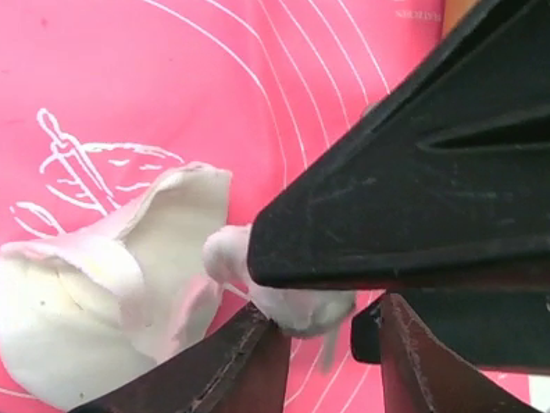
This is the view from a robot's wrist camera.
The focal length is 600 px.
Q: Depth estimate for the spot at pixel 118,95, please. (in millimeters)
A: 226
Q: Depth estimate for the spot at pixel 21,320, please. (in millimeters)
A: 206
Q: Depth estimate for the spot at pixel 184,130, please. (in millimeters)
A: 233
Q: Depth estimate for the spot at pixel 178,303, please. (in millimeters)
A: 222
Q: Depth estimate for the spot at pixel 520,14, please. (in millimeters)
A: 101
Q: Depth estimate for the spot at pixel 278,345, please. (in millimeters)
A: 128
